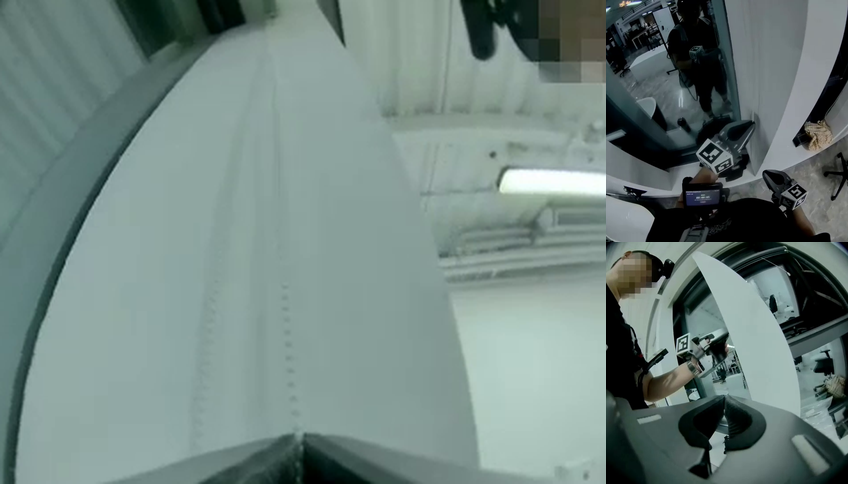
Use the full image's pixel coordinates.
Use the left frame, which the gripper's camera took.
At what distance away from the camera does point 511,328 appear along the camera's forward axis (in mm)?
2097

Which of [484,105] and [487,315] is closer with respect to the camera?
[484,105]

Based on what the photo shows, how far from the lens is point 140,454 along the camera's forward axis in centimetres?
10.7

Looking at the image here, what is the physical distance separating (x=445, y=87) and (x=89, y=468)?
1939 millimetres

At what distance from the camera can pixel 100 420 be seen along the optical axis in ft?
0.390

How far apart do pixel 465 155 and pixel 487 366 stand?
5.784ft

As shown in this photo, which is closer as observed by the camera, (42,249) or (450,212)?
(42,249)

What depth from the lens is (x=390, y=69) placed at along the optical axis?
1.368m

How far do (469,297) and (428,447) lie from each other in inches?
109.64

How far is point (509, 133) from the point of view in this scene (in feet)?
4.591

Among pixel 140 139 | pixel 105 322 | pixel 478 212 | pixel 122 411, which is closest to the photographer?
pixel 122 411

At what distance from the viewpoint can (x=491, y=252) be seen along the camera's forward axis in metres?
2.210

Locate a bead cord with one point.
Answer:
[291, 371]

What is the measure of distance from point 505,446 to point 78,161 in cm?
296.2

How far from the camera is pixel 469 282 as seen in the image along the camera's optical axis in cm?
242.4

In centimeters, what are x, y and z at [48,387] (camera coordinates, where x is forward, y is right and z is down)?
(13.7, -20.4, 10.4)

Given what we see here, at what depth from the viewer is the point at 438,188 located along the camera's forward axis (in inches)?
78.97

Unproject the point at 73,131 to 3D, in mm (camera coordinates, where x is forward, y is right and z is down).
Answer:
(1451, -1495, -833)
